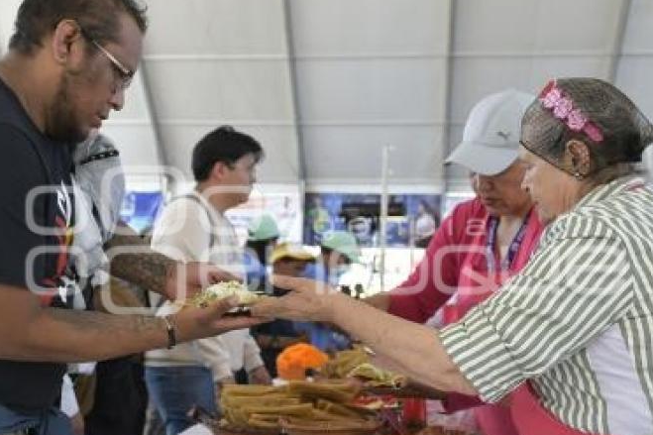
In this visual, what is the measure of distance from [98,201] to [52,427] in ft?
1.82

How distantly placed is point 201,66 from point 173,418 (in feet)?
29.0

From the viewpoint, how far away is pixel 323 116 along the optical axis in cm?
1236

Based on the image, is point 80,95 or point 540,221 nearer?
point 80,95

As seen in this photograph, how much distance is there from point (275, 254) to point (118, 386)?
2.16 metres

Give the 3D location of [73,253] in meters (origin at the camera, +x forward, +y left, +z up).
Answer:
(1.90, 0.55, -0.08)

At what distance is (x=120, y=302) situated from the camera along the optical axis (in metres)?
3.55

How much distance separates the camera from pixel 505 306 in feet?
5.29

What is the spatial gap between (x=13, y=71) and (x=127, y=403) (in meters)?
2.18

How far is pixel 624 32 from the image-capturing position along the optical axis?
11080 mm

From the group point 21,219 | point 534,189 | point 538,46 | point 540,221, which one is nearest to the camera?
point 21,219

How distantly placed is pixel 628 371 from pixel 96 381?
2439 millimetres

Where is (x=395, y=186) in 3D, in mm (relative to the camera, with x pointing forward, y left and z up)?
(12588, -982, 434)

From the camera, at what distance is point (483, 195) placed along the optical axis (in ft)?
9.14

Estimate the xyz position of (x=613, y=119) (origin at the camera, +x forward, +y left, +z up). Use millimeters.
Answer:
(1730, -555, 189)

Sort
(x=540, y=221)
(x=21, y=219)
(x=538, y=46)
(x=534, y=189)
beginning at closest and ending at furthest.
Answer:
(x=21, y=219) < (x=534, y=189) < (x=540, y=221) < (x=538, y=46)

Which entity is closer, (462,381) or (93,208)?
(462,381)

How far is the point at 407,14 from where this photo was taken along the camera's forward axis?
438 inches

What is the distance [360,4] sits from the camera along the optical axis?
1107 centimetres

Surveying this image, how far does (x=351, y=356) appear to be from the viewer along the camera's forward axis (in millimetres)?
3084

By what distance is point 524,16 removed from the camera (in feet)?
36.5

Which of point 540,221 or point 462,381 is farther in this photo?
point 540,221

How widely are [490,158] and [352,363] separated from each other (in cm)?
83
